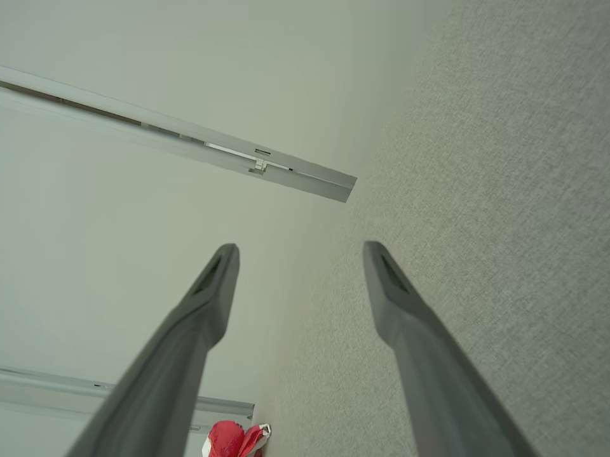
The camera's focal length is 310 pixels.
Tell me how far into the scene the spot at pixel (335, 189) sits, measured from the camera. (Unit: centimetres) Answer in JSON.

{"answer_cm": 78.6}

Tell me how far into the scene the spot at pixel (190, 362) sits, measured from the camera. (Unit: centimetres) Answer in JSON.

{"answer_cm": 7.1}

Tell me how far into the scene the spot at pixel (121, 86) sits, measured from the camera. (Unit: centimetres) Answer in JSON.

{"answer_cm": 61.8}

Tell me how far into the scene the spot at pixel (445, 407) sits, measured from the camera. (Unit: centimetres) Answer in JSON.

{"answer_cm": 6.2}

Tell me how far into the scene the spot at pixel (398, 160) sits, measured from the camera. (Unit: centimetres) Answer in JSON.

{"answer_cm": 33.8}

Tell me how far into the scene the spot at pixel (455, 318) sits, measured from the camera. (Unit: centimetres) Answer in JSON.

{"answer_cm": 20.9}

